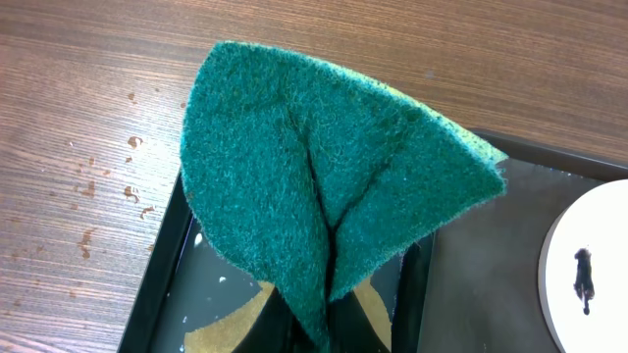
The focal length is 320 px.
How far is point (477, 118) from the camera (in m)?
0.290
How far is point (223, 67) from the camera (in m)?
0.066
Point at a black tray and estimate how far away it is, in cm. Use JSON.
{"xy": [180, 226], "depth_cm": 24.0}
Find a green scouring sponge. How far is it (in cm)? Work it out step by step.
Position in the image: (321, 158)
Endpoints: (227, 259), (388, 87)
Apparent size = √((388 - 227)² + (259 - 87)²) = 236 px
True size ≈ 5.5 cm
Distance = focal length · true size / apparent size = 320 · 5.5 / 236 = 7.5 cm
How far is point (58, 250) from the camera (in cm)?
24.3
